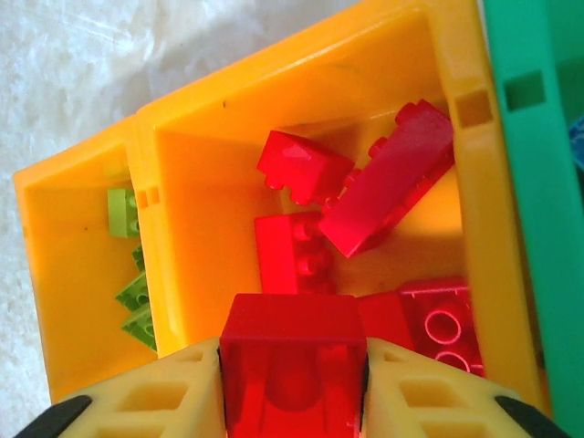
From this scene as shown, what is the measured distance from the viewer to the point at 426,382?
0.07 m

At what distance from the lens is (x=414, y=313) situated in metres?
0.15

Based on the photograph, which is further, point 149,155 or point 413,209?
point 413,209

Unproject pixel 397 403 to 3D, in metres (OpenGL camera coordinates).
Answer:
(0.018, -0.031, -0.061)

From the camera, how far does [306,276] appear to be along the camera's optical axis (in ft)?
0.53

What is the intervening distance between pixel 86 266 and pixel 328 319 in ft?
0.65

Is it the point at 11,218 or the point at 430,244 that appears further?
the point at 11,218

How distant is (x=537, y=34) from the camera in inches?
2.75

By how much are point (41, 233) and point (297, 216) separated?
15.5 centimetres

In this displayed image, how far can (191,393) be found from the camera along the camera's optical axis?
64 millimetres

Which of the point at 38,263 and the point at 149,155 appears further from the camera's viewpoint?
the point at 38,263

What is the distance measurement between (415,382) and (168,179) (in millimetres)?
110

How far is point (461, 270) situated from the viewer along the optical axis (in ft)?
0.50

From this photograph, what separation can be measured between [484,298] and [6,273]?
1.717 feet

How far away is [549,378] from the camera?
0.240 ft

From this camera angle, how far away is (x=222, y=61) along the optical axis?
8.55 inches

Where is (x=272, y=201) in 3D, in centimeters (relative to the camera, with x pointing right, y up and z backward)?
(-1.0, 1.1, -18.6)

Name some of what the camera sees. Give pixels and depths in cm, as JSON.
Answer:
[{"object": "red brick", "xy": [293, 351], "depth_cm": 7.7}]
